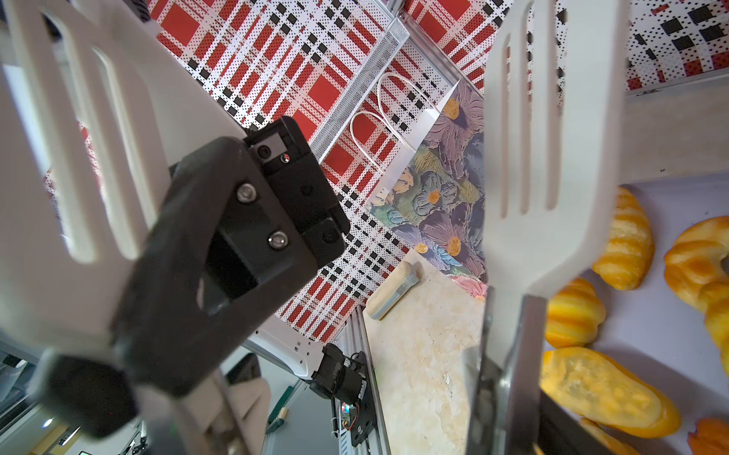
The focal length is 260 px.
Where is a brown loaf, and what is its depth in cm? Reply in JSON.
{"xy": [621, 266], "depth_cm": 28.6}
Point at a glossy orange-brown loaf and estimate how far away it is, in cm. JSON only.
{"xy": [575, 308], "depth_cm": 28.7}
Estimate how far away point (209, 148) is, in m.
0.088
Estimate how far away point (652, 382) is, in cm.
23.7
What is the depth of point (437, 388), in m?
0.434
